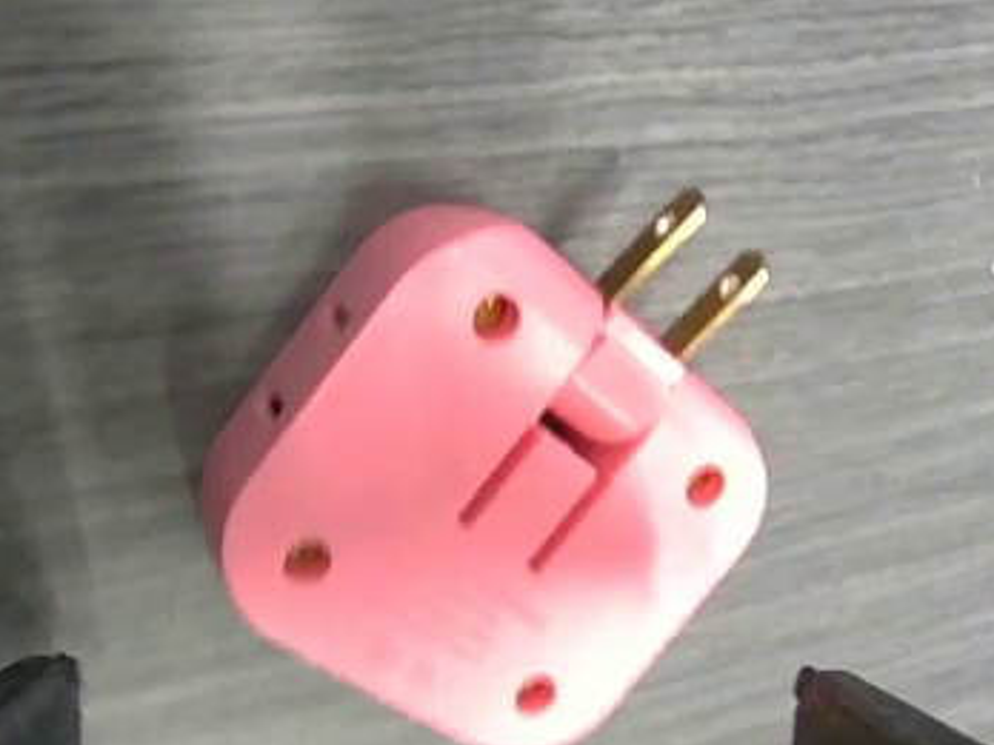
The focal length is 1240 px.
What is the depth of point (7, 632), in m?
0.154
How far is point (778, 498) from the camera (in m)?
0.190
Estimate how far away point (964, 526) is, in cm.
20.7
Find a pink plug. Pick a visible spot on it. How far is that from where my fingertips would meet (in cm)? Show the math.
Where the fingertips would meet: pixel (432, 678), depth ~ 14.9 cm
Pink plug: pixel (484, 478), depth ~ 15.1 cm
Ahead = object depth - fingertip depth = 15.1 - 14.9 = 0.2 cm
Right of the fingertips ~ 0.6 cm
Down from the fingertips ~ -2.4 cm
Straight-line distance = sqrt(ahead**2 + right**2 + down**2) = sqrt(0.2**2 + 0.6**2 + (-2.4)**2) = 2.5 cm
